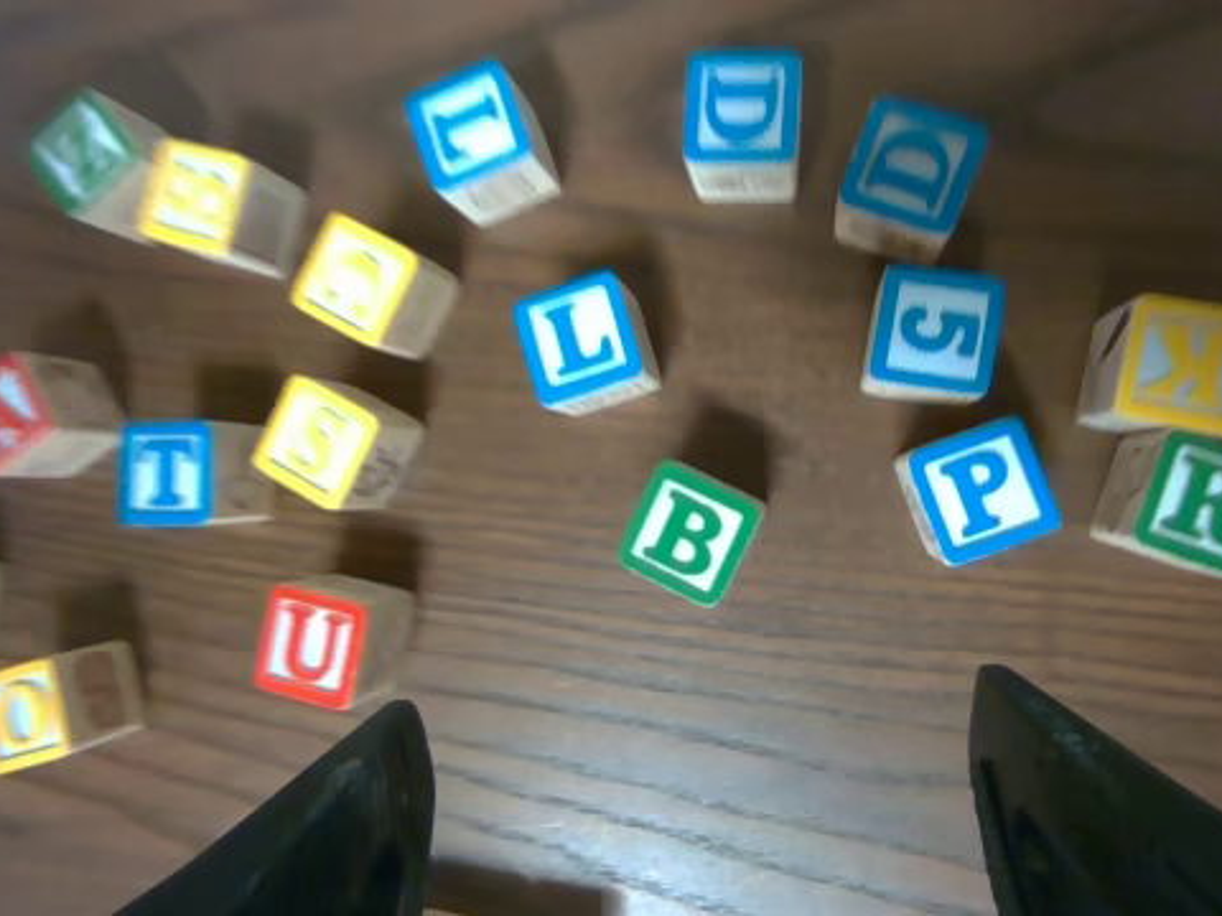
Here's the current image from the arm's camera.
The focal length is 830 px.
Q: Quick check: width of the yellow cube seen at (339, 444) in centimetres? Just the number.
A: 4.0
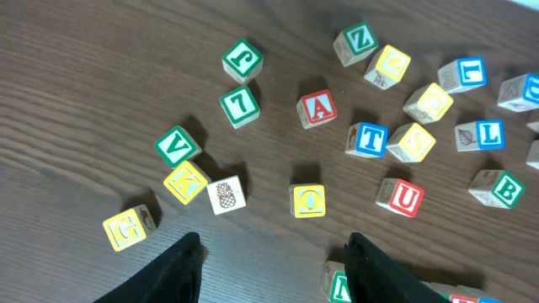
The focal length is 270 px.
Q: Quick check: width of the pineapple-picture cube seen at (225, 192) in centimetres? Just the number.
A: 2.9
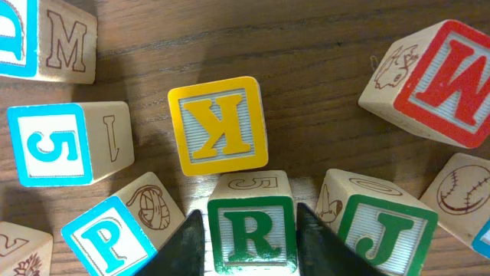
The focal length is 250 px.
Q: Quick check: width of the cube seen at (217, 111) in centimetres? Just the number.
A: 3.0
